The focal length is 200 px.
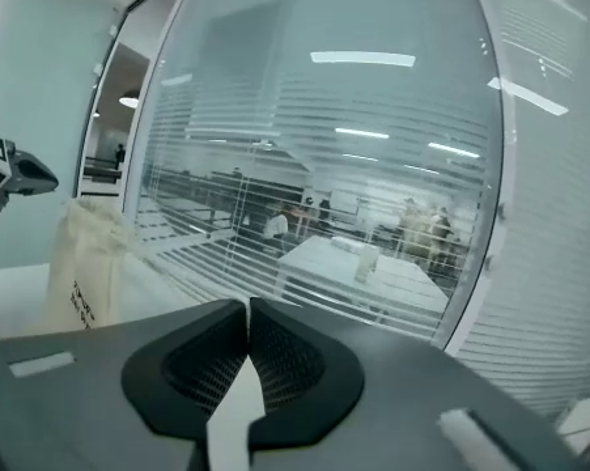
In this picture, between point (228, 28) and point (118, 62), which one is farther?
point (118, 62)

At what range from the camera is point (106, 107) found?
2.961 feet

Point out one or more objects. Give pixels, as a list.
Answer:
- bag (89,257)

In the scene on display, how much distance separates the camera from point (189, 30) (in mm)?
377

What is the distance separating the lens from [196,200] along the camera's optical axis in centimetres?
48.1

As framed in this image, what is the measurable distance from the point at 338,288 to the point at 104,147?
1890 mm

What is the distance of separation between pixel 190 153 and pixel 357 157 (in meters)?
0.427

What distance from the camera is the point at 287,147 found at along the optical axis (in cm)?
39.7

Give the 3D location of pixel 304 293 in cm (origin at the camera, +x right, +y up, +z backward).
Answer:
(2.2, -12.9, -44.3)

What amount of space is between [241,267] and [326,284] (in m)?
0.206

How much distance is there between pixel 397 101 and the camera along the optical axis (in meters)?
0.321

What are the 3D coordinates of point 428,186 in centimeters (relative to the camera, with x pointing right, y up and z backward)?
(25.1, 8.2, -33.9)

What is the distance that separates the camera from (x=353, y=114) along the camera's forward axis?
349mm

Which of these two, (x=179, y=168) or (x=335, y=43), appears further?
(x=179, y=168)

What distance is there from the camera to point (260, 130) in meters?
0.403

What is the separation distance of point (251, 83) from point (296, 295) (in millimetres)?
513

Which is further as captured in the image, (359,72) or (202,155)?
(202,155)

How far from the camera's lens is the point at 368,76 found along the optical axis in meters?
0.322
